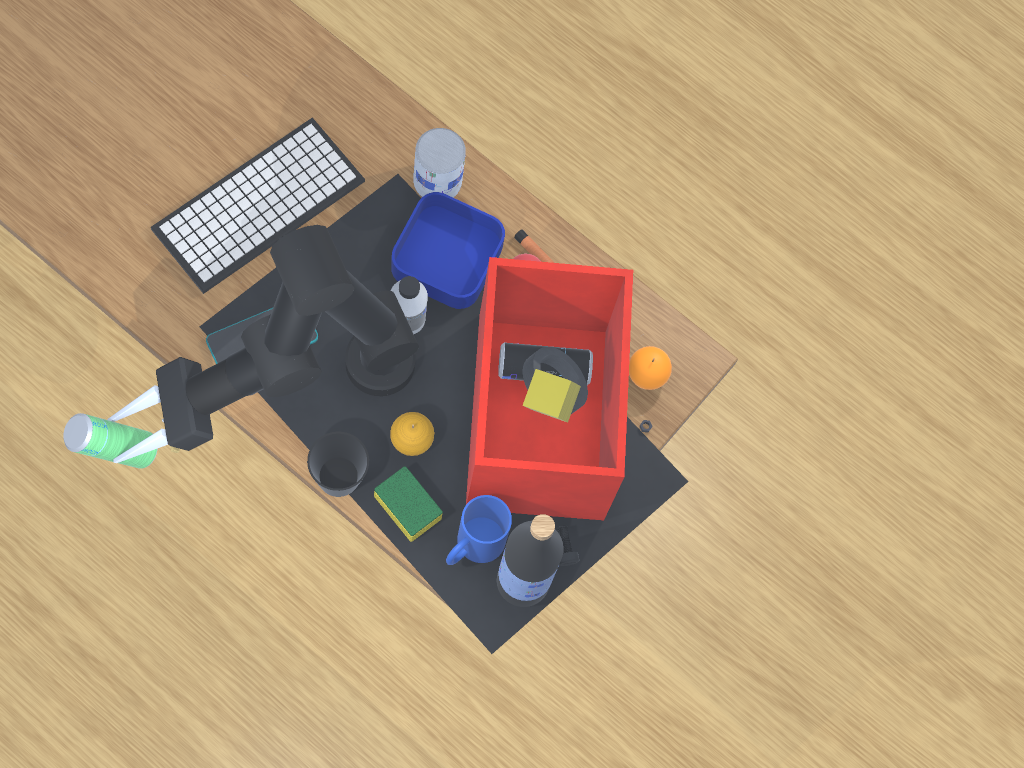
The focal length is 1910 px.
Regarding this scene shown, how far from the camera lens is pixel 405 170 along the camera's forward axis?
114.51 inches

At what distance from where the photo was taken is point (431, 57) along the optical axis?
399.2 cm

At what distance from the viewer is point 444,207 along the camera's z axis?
2885 millimetres

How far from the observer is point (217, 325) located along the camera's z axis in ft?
9.19

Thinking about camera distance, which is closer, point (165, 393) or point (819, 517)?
point (165, 393)

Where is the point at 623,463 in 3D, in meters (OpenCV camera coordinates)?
(0.149, 0.106, 2.549)

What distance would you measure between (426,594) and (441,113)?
1016mm

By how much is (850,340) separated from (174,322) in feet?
5.19

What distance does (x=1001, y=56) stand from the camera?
4.10 metres

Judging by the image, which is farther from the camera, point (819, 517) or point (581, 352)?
point (819, 517)

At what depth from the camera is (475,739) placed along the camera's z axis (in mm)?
3531

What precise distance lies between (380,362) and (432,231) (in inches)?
11.87

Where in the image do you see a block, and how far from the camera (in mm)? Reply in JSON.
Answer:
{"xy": [551, 395], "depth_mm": 2610}

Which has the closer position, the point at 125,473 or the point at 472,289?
the point at 472,289

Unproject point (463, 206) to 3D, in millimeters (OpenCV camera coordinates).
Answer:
(-72, -265, 2851)

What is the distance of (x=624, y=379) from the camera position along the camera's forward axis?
2588 mm

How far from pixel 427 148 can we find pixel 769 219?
1304 millimetres

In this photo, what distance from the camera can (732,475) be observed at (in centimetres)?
374.0
